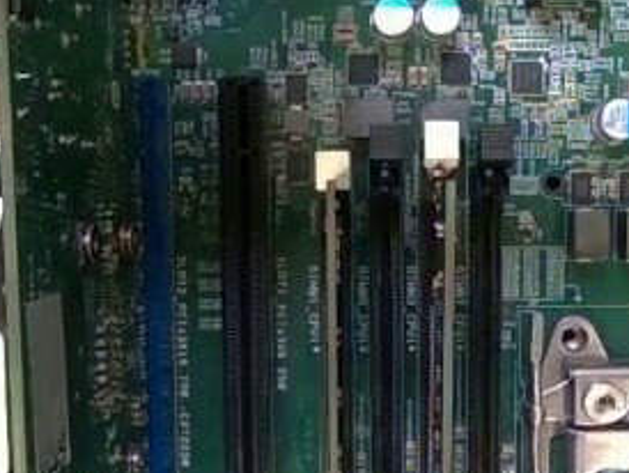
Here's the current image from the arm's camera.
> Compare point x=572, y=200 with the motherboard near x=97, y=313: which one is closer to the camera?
The motherboard near x=97, y=313
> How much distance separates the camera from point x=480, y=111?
186 mm
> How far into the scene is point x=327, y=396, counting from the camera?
178 mm
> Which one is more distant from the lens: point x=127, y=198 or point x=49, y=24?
Point x=127, y=198
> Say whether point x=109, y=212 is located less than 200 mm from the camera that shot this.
Yes
